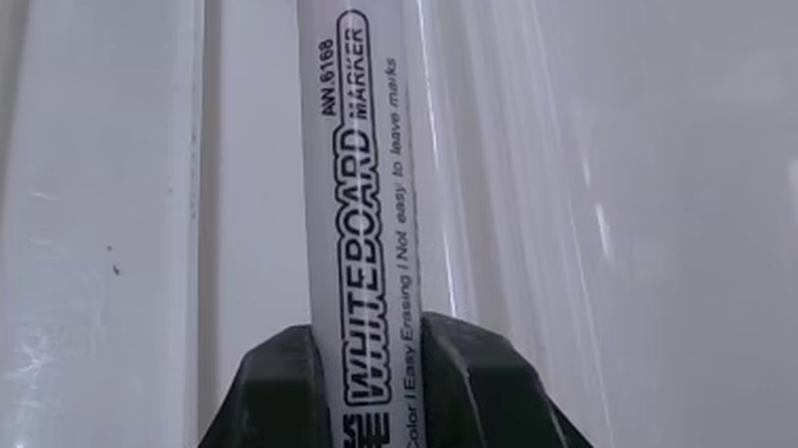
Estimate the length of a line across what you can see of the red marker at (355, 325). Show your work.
Real span ≈ 1.2 cm
Edges: (311, 328), (419, 321)
Span in the image = sqrt((419 - 311)^2 + (328 - 321)^2) = 108 px
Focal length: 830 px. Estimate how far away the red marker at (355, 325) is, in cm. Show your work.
Depth = focal length * real span / span in the image = 830 * 1.2 / 108 = 9.2 cm
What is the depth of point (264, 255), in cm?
13.7
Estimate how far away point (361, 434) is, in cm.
8.4
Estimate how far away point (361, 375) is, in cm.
8.6
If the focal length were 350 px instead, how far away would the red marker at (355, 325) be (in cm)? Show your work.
Depth = focal length * real span / span in the image = 350 * 1.2 / 108 = 3.9 cm
